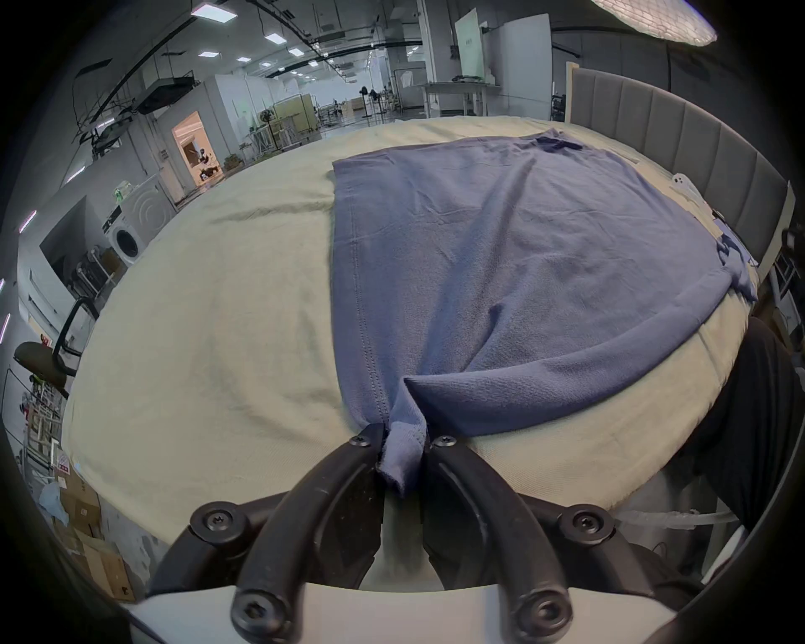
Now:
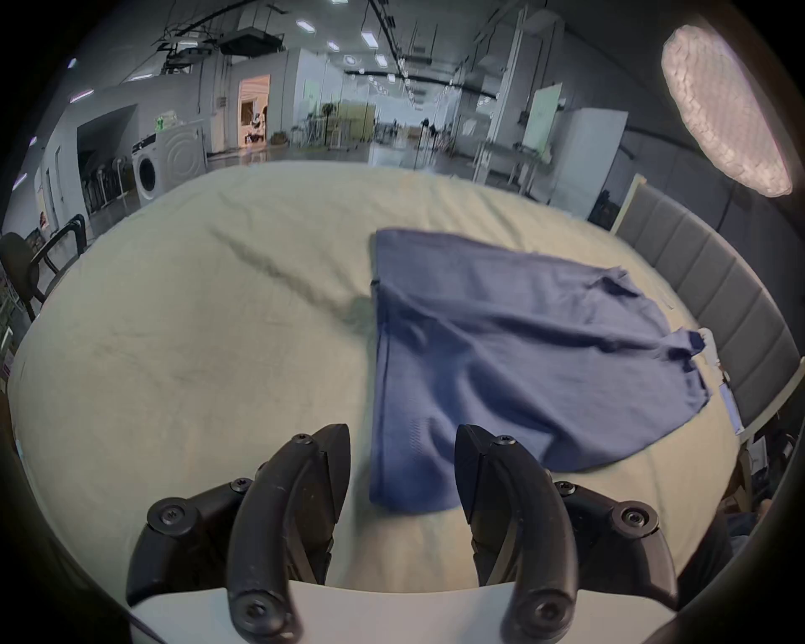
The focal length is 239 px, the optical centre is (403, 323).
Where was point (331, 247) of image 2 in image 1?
[301, 185]
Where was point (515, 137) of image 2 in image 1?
[453, 72]
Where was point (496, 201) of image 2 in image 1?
[436, 124]
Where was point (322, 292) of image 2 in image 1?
[300, 203]
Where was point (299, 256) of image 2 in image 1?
[280, 198]
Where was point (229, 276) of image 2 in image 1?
[235, 227]
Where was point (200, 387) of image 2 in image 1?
[229, 271]
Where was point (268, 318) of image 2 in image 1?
[268, 226]
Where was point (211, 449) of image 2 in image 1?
[238, 289]
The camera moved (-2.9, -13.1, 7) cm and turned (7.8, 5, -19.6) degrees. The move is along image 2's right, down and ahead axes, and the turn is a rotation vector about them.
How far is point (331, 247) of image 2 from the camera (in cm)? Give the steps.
Match in image 1: (301, 185)
Lens distortion: too large to triangulate
Depth ≈ 27.0 cm
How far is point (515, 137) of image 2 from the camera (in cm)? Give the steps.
Match in image 1: (453, 72)
Lens distortion: too large to triangulate
Depth ≈ 402.0 cm
